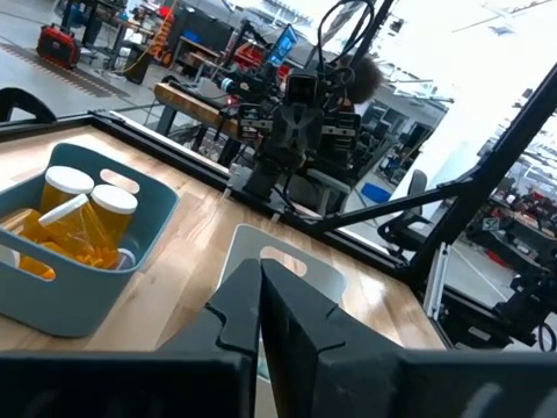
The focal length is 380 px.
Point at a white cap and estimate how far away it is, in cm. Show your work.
Pixel: (114, 199)
Edge pixels: (92, 190), (136, 208)
Apparent size = sqrt((136 - 92)^2 + (208 - 190)^2) = 48 px
Physical size ≈ 4.5 cm
Distance = focal length * physical size / apparent size = 380 * 4.5 / 48 = 35.6 cm
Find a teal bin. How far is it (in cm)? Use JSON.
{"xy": [62, 305], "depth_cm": 27.2}
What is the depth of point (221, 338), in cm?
6.2
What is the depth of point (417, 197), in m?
0.722
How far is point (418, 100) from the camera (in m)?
4.615
